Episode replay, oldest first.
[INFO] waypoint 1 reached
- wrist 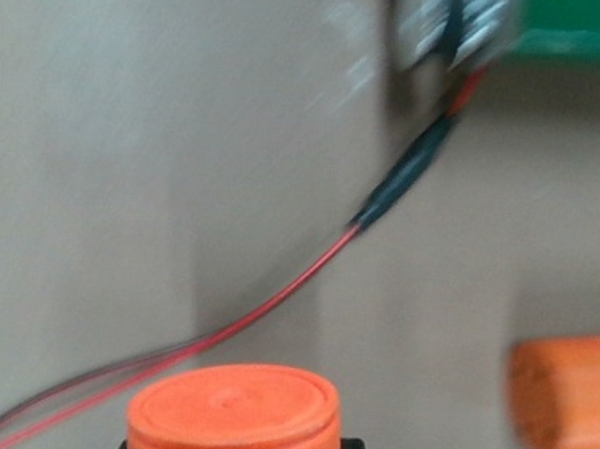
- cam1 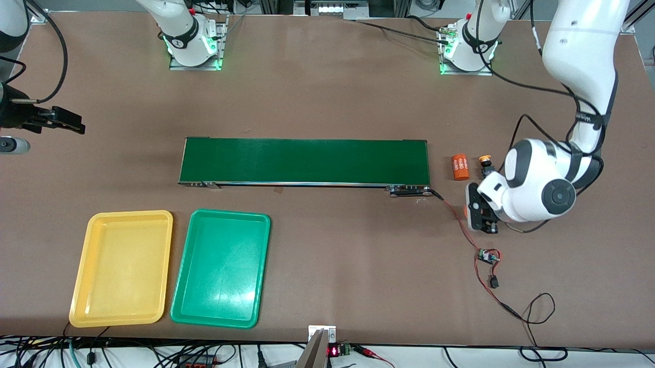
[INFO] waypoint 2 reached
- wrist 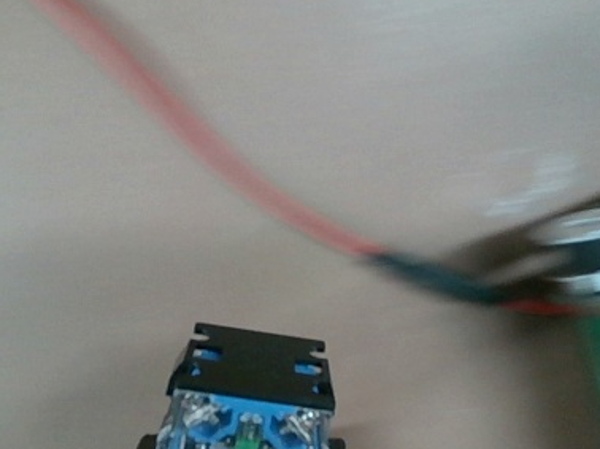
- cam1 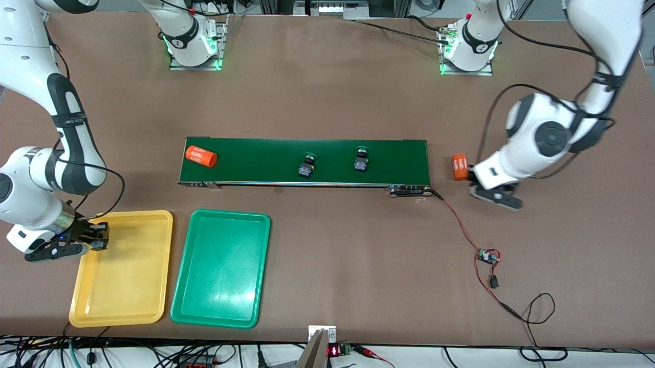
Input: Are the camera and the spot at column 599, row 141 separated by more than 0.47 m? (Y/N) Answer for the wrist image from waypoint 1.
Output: N.
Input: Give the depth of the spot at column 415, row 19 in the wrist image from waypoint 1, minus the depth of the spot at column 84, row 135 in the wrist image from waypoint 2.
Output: -0.053 m.
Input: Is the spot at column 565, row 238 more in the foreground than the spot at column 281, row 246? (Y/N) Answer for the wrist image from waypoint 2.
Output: Y.
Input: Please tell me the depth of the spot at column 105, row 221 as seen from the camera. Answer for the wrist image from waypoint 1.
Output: Approximately 0.223 m.
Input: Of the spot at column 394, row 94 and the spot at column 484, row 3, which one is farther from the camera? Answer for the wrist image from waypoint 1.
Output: The spot at column 394, row 94.
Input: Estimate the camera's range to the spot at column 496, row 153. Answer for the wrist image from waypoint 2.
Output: Approximately 0.250 m.
